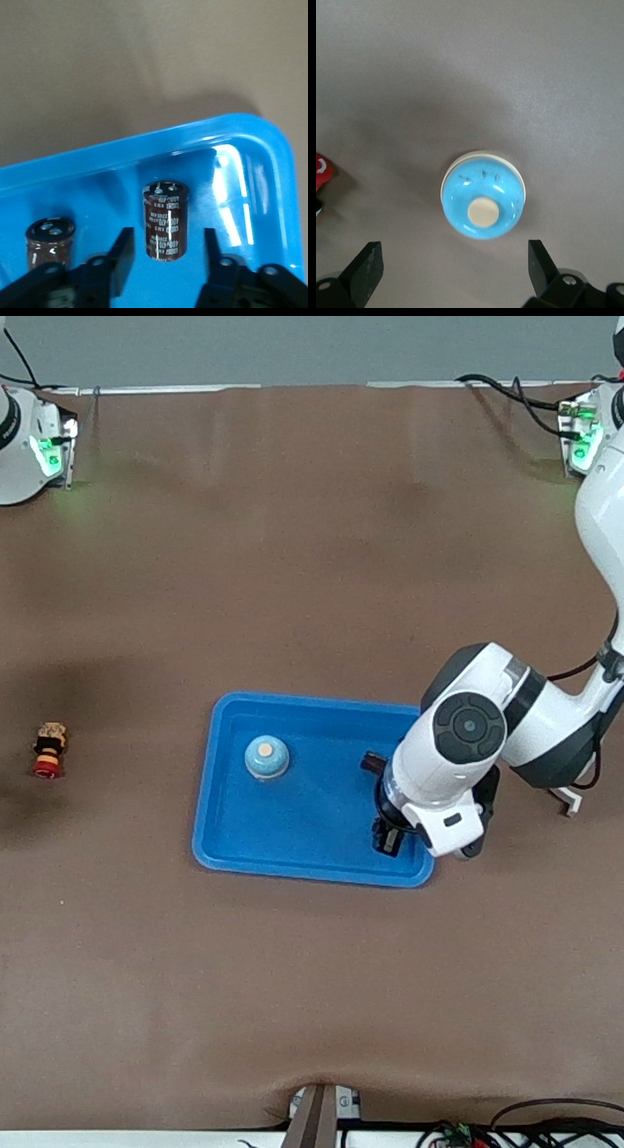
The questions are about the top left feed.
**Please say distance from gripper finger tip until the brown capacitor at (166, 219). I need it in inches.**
1.3in.

